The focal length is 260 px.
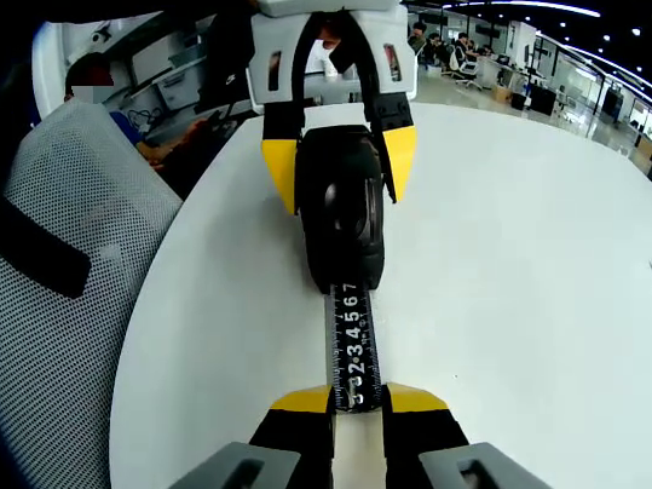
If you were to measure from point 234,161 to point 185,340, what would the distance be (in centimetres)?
25.2

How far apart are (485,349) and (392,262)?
3.43 inches

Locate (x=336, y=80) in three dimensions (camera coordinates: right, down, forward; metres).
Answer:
(0.026, -0.655, 0.873)

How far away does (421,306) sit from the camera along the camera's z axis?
148 mm

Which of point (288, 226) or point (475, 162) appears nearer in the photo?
point (288, 226)

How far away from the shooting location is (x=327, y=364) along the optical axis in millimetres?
131

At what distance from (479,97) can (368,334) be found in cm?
432.1

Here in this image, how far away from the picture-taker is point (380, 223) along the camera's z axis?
134 mm

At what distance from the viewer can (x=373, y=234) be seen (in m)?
0.132

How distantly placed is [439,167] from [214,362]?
0.922 ft

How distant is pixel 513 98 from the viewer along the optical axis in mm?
2759

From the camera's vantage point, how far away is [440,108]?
42.3 cm

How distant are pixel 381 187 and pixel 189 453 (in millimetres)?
190

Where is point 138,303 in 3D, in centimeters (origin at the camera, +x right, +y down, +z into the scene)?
(-16.8, 4.7, 17.9)

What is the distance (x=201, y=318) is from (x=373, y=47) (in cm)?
20.7

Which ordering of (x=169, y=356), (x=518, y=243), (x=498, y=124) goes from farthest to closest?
1. (x=498, y=124)
2. (x=518, y=243)
3. (x=169, y=356)

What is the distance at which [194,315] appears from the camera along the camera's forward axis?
0.539 feet

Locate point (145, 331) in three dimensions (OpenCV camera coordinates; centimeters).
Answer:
(-14.5, 6.4, 15.8)

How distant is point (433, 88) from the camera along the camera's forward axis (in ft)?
10.277

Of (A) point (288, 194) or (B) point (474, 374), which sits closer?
(B) point (474, 374)

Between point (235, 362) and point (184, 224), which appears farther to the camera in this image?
point (184, 224)

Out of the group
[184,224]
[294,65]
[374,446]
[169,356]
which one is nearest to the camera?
[374,446]

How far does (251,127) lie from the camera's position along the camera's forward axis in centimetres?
42.2
